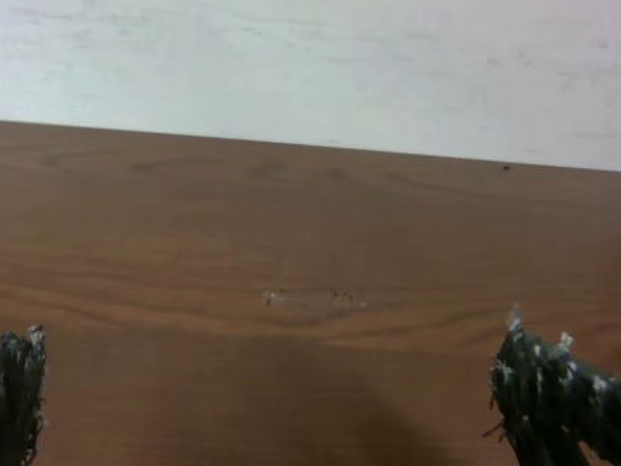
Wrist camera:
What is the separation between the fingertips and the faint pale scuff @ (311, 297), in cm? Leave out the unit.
27

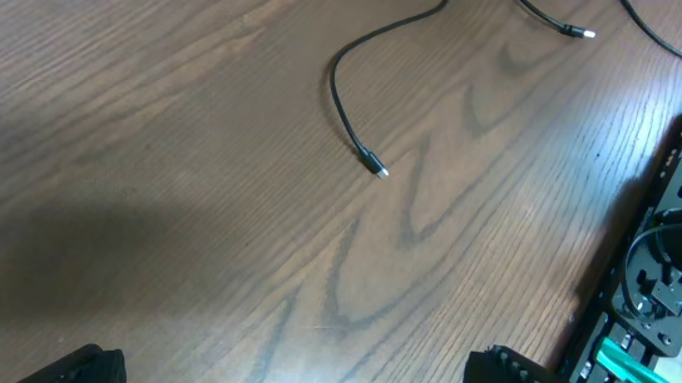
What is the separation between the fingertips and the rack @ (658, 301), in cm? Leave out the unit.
39

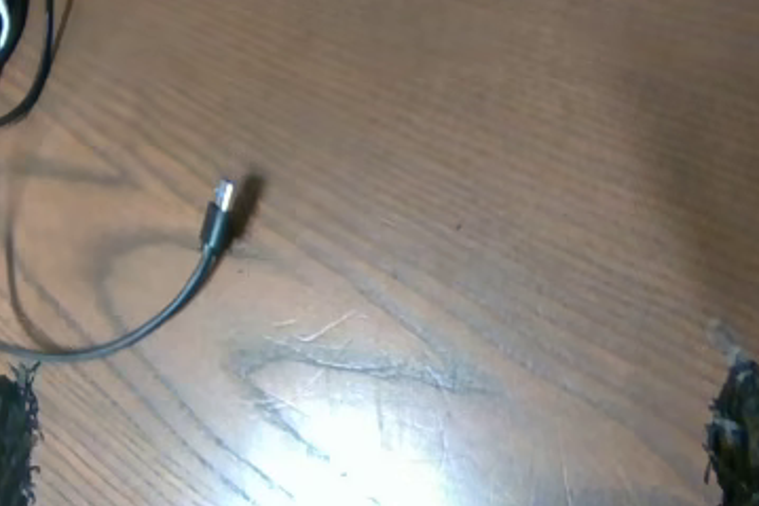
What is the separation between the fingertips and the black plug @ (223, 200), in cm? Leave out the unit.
23

